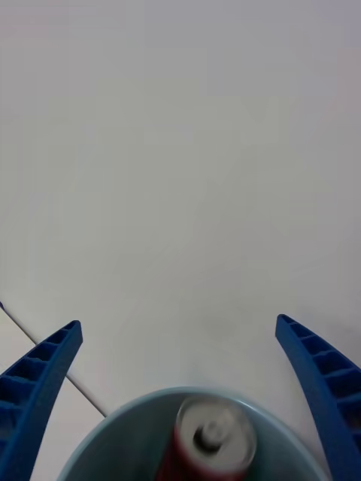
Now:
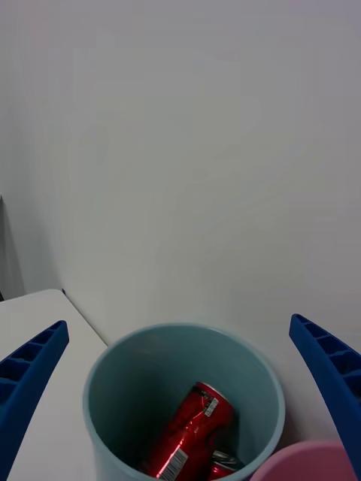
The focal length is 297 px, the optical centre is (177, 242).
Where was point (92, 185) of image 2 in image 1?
[16, 177]
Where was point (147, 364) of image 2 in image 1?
[126, 452]
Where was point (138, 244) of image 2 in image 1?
[91, 262]
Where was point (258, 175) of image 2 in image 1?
[300, 177]
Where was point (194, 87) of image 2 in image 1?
[168, 14]
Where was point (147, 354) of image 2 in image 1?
[124, 441]
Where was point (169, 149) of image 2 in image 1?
[128, 128]
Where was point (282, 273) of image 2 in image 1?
[338, 334]
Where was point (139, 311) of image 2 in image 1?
[102, 343]
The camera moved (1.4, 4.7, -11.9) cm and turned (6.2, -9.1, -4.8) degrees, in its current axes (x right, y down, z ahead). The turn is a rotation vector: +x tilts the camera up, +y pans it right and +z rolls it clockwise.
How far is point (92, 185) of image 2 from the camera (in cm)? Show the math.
Match in image 1: (16, 177)
Lens distortion: small
Without the rotation = (16, 177) rotated by (-6.2, 9.1, 4.8) degrees = (79, 203)
Parallax in y = 203 - 185 = 18 px
Pixels from centre = 203 - 242 = -39 px
Depth = (focal length · move down - pixels from centre · move ahead) / parallax = (297 · 4.7 - (-39) · (-11.9)) / 18 = (1395.9 - 464.1) / 18 = 931.8 / 18 = 51.8 cm
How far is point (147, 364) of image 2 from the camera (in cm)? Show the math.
Match in image 1: (126, 452)
Lens distortion: small
Without the rotation = (126, 452) rotated by (-6.2, 9.1, 4.8) degrees = (151, 496)
Parallax in y = 496 - 364 = 132 px
Pixels from centre = 496 - 242 = 254 px
Depth = (focal length · move down - pixels from centre · move ahead) / parallax = (297 · 4.7 - 254 · (-11.9)) / 132 = (1395.9 - (-3022.6)) / 132 = 4418.5 / 132 = 33.5 cm
